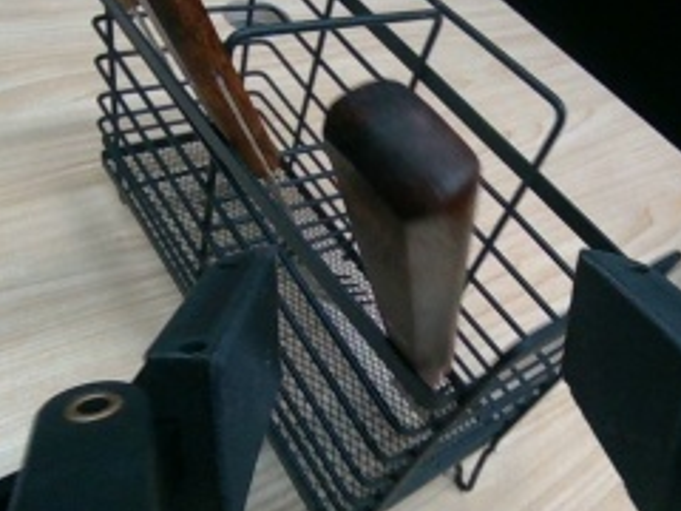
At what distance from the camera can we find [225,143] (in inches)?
6.52

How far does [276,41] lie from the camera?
1.403 feet

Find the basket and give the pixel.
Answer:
(194, 202)

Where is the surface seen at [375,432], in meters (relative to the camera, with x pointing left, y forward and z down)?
(-0.015, 0.253, 0.074)

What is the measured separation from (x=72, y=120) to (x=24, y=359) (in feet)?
0.480

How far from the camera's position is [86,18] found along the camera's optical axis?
1.310 ft

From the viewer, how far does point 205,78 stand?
0.496 ft

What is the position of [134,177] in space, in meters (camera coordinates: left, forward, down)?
(0.098, 0.302, -0.037)

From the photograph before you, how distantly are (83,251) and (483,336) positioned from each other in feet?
0.616

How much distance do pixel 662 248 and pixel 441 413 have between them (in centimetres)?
31.3

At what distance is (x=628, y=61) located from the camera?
127.8 centimetres

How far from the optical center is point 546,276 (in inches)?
13.93

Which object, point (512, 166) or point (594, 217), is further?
point (594, 217)

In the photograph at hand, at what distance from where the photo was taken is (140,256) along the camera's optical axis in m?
0.290

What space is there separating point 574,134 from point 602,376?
1.281ft

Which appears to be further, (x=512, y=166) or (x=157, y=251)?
(x=157, y=251)

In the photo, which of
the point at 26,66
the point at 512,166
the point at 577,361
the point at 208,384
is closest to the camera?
the point at 208,384

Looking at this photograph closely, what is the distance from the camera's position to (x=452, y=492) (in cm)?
24.7
